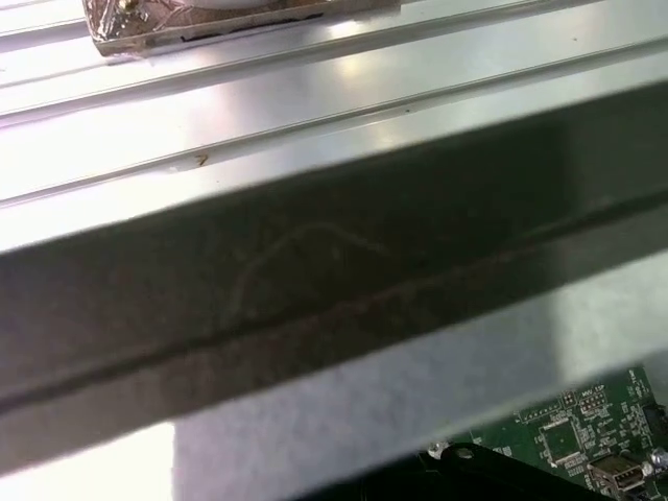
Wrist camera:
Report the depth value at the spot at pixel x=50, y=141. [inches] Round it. 8 in.
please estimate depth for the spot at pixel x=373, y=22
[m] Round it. 0.22 m.
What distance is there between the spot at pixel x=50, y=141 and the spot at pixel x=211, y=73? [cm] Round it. 8 cm.
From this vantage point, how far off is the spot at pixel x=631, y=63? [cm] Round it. 24 cm.
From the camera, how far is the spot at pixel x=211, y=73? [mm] 204 mm.
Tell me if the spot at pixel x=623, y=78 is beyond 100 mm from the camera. Yes.
